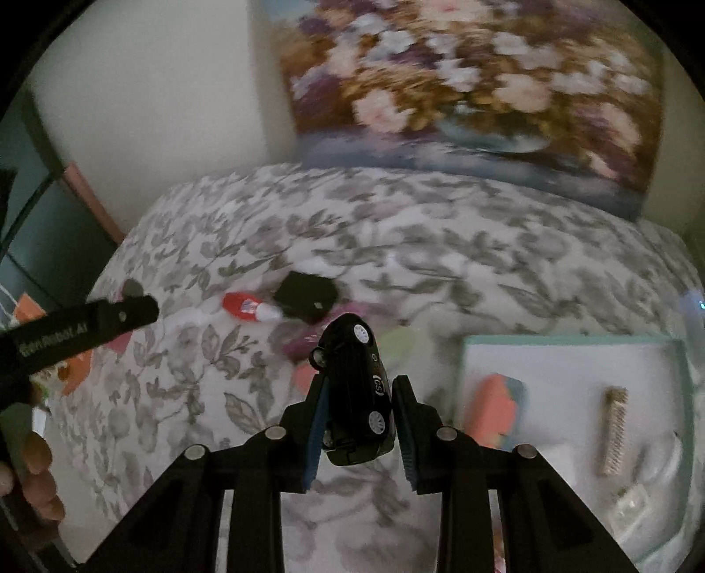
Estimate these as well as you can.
Q: how far away is the black toy car at [357, 388] from the camera in this shot
[cm]
A: 11.0
Q: Estimate the distance from the camera to the spot at [565, 223]. [cm]
A: 26.6
Q: Tell me how far into the scene the spot at [319, 80] sits, measured from the camera. [cm]
A: 29.1
Q: The spot at [456, 441] vs the spot at [306, 124], which is nearer the lens?
A: spot at [456, 441]
Q: How do the spot at [250, 292] and the spot at [373, 393] compare, which is closer to the camera?
A: spot at [373, 393]
Q: Quick check: how far is the spot at [565, 223] from the black toy car at [357, 388] in cm?
A: 34.9
